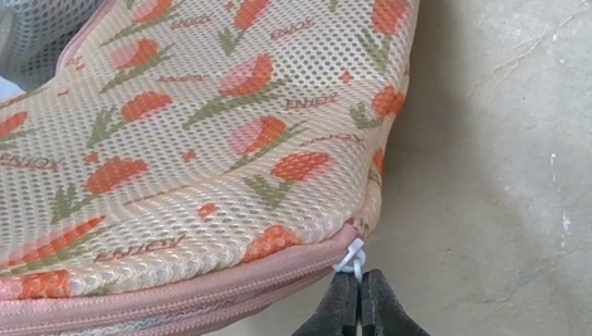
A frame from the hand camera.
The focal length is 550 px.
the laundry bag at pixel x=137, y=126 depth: 228 mm
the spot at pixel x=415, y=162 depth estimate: 258 mm
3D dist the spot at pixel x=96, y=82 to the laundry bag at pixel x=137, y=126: 47 mm
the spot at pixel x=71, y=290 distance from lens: 124 mm
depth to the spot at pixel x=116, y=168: 204 mm
